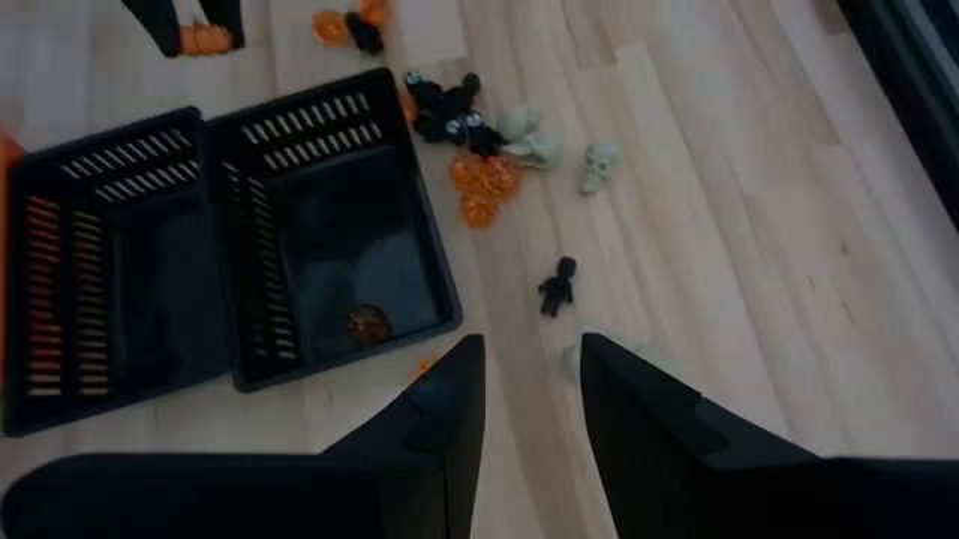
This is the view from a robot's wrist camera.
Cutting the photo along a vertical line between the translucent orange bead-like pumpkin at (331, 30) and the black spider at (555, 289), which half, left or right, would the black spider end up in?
Right.
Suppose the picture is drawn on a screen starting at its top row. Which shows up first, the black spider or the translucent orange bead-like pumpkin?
The translucent orange bead-like pumpkin.
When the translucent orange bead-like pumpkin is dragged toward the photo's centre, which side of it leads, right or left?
Right.
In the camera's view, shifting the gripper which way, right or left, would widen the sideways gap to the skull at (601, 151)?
Left.
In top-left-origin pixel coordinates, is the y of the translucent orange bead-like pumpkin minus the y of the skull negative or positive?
Negative.
